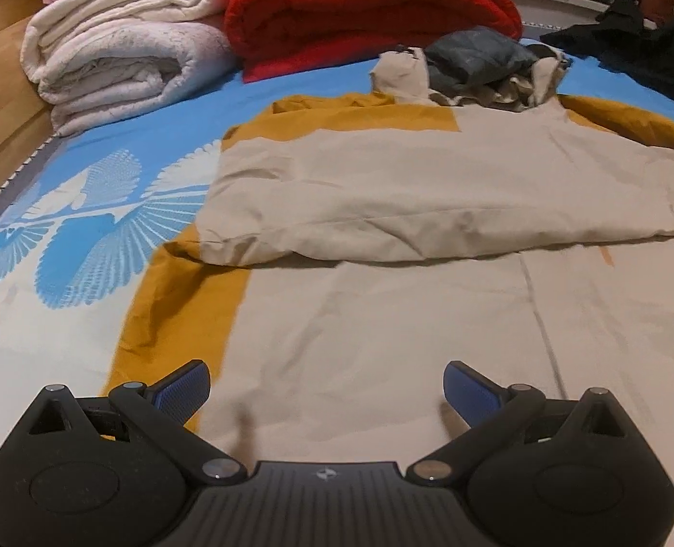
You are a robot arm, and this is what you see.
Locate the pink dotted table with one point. not in frame
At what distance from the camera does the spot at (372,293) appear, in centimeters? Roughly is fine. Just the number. 24
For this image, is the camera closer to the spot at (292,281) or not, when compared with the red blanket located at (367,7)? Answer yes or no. yes
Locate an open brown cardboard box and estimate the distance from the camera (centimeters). no open brown cardboard box in this image
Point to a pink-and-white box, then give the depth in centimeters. not in view
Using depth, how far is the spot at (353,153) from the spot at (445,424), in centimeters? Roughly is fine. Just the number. 23
